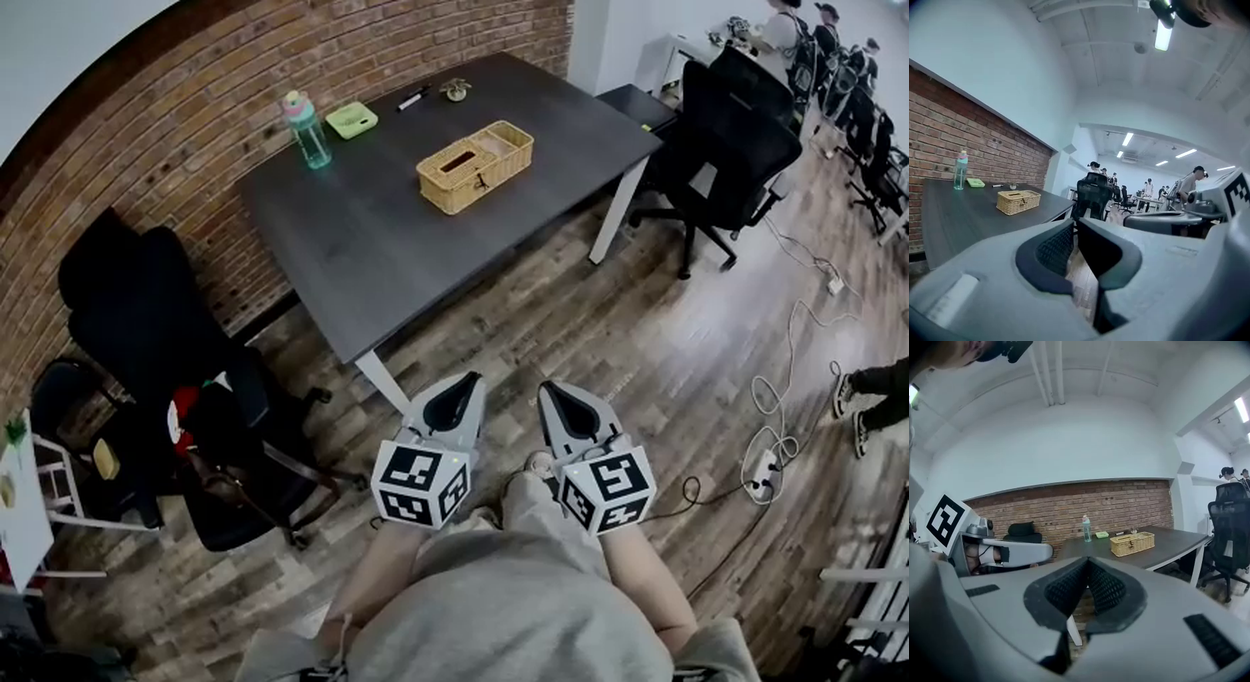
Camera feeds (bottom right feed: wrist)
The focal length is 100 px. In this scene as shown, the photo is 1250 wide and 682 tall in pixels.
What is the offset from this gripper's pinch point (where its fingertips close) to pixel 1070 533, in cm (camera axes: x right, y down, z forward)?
(-12.6, 22.3, 111.6)

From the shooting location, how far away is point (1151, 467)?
111.0 centimetres

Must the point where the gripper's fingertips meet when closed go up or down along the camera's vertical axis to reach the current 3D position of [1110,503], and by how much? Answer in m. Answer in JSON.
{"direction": "up", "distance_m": 0.148}

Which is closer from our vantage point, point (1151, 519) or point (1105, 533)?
point (1105, 533)

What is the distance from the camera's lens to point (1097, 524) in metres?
1.23

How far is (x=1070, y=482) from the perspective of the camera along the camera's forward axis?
113.7 cm

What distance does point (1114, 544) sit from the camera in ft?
2.02

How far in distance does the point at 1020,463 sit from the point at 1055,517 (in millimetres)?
802

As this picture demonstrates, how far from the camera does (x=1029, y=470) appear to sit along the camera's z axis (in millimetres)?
1084

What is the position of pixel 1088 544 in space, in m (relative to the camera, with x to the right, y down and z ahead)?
(0.087, 0.312, 0.919)

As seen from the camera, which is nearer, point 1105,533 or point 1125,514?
point 1105,533

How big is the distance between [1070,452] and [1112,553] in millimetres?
1147

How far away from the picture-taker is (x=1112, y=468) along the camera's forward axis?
110.3 centimetres

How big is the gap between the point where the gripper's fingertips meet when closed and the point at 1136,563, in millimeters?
516

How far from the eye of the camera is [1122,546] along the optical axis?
0.57 m

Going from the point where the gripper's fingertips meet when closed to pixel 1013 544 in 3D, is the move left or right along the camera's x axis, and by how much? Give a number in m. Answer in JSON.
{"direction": "left", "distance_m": 0.093}

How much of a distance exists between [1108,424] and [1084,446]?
0.55m

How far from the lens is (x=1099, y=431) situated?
1.10 m

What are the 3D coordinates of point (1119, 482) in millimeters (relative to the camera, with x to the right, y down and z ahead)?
(521, -387, 1235)

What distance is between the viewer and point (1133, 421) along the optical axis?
3.682 feet

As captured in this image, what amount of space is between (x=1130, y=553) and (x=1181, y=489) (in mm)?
1417

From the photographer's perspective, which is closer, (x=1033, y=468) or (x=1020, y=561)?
(x=1020, y=561)

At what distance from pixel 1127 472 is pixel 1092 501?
0.58 metres

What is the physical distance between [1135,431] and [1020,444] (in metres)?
1.64

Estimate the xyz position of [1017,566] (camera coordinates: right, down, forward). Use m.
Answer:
(-0.088, 0.077, 0.121)
